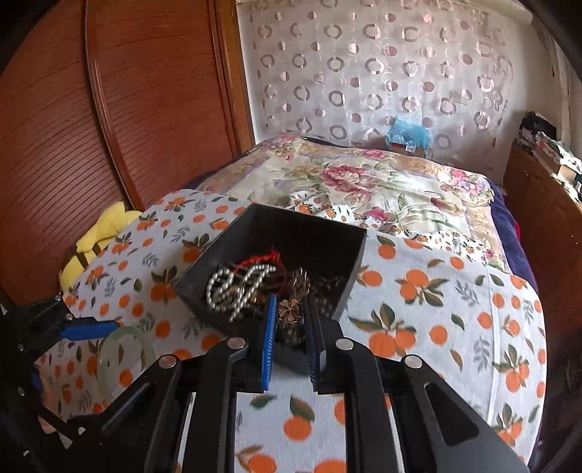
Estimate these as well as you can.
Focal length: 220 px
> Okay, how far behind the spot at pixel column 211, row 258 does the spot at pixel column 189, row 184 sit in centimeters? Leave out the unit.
75.7
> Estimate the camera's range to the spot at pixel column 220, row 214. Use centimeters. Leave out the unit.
33.5
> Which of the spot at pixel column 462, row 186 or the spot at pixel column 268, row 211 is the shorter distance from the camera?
spot at pixel column 268, row 211
